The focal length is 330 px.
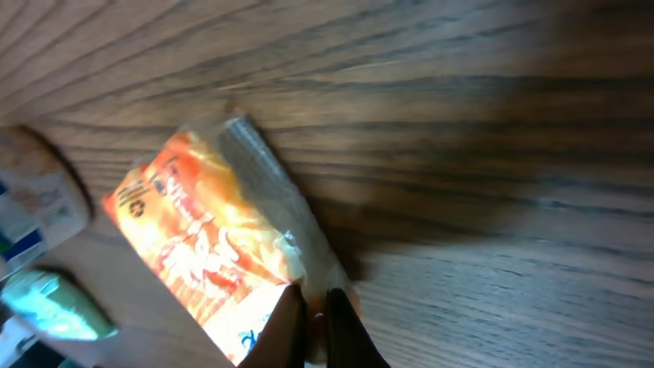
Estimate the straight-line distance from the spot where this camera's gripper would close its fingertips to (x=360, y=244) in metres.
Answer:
0.020

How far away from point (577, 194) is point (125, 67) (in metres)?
0.132

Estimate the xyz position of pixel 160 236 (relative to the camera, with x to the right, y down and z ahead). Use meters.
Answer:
(-0.056, 0.019, 0.114)

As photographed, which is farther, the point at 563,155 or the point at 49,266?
the point at 49,266

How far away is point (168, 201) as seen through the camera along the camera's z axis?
0.361 feet

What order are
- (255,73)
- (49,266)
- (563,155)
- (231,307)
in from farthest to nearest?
(49,266) → (231,307) → (255,73) → (563,155)

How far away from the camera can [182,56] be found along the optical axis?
0.314ft

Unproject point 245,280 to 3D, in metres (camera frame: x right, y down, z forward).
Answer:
(-0.024, 0.030, 0.102)

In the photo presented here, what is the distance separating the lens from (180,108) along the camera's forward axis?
10.7 cm

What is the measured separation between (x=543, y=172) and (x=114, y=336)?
0.394 m

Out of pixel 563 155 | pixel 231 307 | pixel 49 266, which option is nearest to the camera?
pixel 563 155

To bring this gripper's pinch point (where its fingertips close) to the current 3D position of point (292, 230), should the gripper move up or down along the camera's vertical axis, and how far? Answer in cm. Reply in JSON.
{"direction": "up", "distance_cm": 2.1}

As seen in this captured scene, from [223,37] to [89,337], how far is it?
1.092ft

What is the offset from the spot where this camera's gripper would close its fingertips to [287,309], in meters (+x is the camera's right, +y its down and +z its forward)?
(-0.008, -0.005, -0.017)

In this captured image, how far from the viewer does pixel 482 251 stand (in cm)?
8.3

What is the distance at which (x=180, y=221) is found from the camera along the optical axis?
10.9cm

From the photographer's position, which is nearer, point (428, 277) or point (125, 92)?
point (428, 277)

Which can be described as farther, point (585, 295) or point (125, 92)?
point (125, 92)

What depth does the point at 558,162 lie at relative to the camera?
0.212 feet

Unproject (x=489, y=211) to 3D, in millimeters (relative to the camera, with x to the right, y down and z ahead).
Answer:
(38, 7, 76)

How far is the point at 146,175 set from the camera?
114 mm

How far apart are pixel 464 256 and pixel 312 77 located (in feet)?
0.196

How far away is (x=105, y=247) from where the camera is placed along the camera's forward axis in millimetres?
206

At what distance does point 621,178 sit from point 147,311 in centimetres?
26.7

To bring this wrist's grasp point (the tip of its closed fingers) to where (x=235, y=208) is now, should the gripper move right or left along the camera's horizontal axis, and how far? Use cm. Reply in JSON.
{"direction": "left", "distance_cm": 2.6}

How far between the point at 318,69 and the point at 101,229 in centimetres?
18.2

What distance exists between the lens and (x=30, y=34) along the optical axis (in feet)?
0.411
